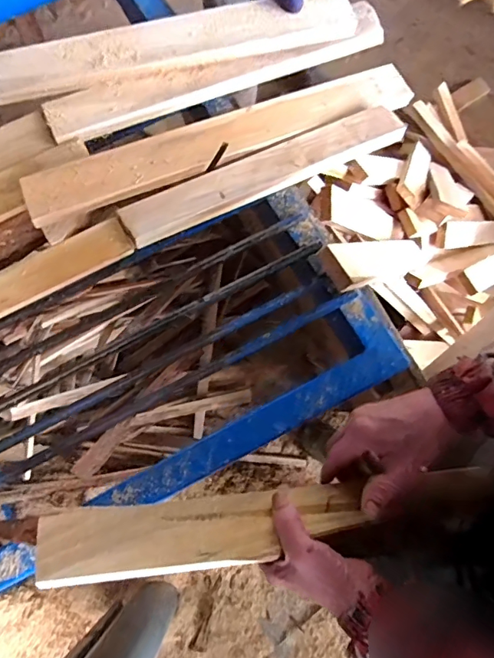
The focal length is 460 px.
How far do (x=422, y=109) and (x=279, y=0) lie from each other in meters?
0.786

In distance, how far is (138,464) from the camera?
1.237 metres

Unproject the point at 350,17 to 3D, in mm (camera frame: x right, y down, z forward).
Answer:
(137, -422, 660)

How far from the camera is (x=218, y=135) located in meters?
0.610

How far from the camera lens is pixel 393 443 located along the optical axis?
1.369 ft

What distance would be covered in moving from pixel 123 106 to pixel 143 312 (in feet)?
2.309

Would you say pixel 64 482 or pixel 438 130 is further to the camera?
pixel 438 130

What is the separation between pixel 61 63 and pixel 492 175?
3.565 feet

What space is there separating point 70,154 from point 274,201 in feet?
0.898

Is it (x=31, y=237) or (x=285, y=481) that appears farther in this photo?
(x=285, y=481)

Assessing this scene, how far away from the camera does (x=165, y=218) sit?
0.575 metres

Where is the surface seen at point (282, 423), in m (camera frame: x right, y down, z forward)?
(0.040, 0.110, 0.530)

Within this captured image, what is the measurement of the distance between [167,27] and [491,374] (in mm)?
608

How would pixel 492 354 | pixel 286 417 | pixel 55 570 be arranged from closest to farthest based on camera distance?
pixel 55 570
pixel 492 354
pixel 286 417

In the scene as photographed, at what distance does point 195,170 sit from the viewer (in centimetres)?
58.6

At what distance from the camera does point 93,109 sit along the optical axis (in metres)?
0.619

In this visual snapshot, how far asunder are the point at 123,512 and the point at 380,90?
25.99 inches

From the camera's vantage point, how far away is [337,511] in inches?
17.51

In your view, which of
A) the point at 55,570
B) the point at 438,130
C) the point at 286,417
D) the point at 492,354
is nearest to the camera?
the point at 55,570

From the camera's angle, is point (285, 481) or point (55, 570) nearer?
point (55, 570)

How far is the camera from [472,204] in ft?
4.228

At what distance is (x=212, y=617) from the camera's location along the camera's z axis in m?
1.190

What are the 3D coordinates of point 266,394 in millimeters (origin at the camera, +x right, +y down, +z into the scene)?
(55, 202, 1385)
